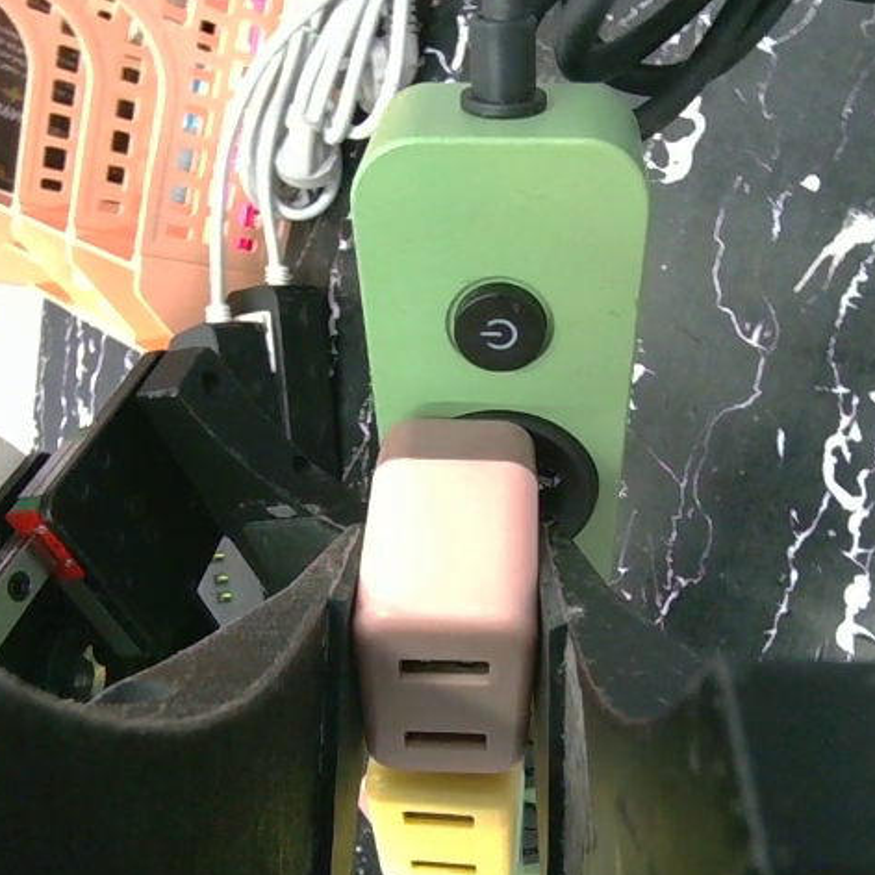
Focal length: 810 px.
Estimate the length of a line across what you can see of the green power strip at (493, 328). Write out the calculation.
Actual size ≈ 4.3 cm
Edge pixels: (366, 327), (635, 330)
Apparent size = √((635 − 366)² + (330 − 327)²) = 269 px
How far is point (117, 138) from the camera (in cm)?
47.0
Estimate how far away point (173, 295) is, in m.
0.44
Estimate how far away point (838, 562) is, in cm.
29.0
